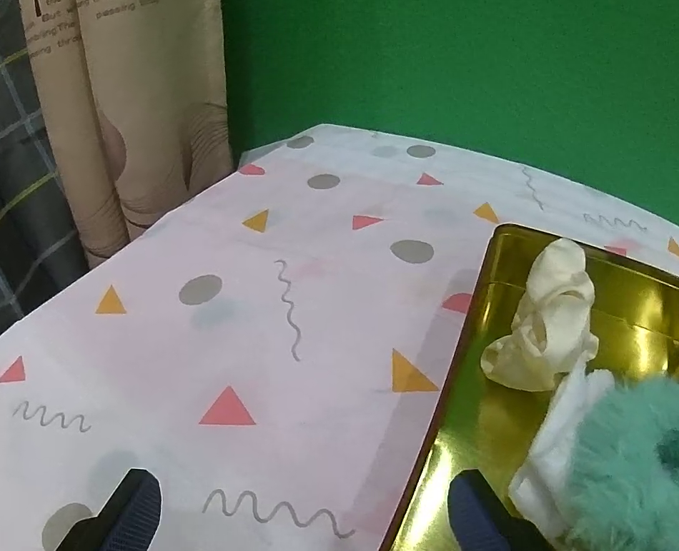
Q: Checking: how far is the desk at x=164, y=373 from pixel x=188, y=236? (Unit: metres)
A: 0.149 metres
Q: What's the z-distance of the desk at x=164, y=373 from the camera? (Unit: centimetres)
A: 23.5 centimetres
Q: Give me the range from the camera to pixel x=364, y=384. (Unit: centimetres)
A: 22.5 centimetres
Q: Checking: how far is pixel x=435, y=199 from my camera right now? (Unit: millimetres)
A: 378 millimetres
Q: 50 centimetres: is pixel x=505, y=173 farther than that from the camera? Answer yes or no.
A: no
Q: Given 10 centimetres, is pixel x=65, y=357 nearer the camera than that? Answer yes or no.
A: no
